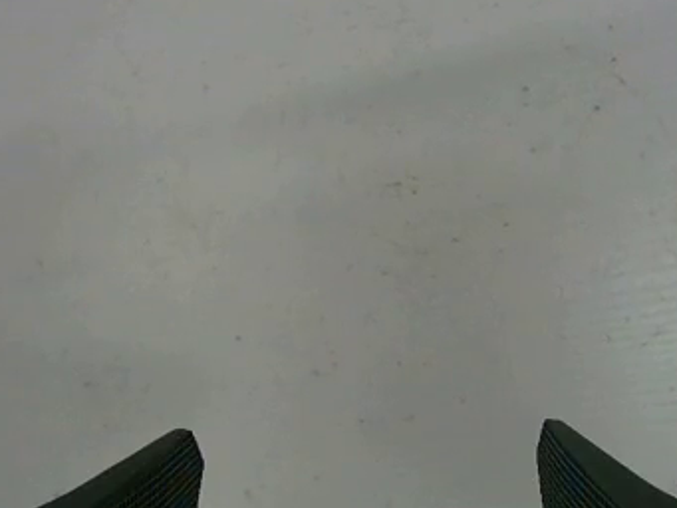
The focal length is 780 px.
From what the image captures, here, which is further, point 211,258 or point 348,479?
point 211,258

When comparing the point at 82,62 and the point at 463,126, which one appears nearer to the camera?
the point at 463,126

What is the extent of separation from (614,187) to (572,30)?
0.061 meters

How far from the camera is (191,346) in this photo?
12.37 inches

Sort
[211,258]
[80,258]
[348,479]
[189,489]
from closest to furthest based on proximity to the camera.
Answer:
1. [189,489]
2. [348,479]
3. [211,258]
4. [80,258]

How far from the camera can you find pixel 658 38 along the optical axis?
0.265m

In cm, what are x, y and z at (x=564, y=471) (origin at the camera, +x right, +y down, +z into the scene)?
(3.7, 3.5, 12.2)

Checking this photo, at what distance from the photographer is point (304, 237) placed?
0.998ft

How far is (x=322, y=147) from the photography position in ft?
1.022

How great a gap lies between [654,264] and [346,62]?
0.473 feet

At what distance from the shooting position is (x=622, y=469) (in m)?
0.113

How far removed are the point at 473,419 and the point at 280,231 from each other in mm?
107

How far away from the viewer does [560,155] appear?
0.882 feet

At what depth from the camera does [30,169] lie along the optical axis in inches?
14.90

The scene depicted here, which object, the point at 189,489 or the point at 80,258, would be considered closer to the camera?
the point at 189,489

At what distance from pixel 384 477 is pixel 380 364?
40 mm

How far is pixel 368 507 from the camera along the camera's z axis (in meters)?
0.265

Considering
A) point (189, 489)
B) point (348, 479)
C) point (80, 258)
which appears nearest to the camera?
point (189, 489)

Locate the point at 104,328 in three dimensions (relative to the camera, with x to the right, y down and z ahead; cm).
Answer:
(-9.9, 3.2, 33.6)

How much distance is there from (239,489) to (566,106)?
182 millimetres

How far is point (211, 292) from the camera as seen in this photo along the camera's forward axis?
0.316 m

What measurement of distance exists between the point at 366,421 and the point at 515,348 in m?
0.059

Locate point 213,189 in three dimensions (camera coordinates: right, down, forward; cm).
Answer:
(-5.1, -2.6, 32.9)
